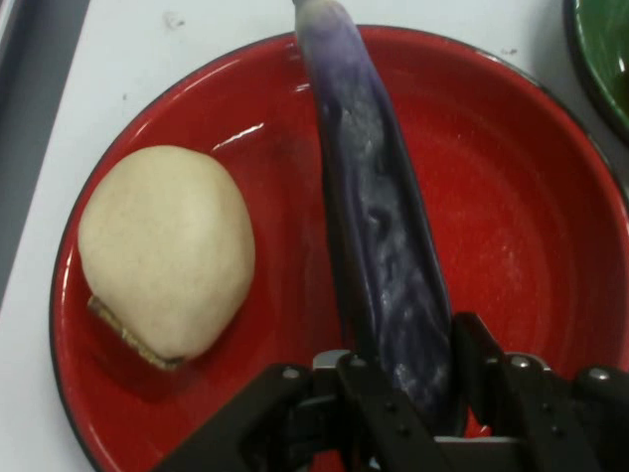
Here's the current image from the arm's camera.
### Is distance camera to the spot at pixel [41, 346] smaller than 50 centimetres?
Yes

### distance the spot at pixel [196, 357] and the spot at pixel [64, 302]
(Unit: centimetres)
About 6.2 centimetres

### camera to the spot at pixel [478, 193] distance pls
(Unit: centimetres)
About 27.9 centimetres

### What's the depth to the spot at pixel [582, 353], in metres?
About 0.241 metres

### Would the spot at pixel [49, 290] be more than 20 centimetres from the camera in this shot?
Yes

